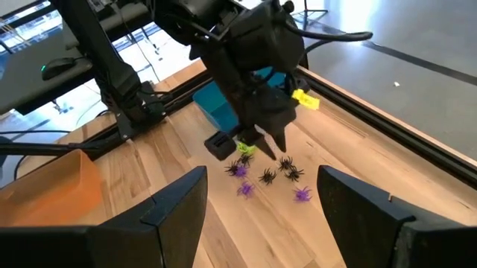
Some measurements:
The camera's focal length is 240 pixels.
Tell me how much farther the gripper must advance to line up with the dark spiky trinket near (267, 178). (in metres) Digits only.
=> 0.282
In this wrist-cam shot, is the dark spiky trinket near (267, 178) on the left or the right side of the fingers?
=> right
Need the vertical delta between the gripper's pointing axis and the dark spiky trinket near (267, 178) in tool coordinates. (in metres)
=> 0.171 down
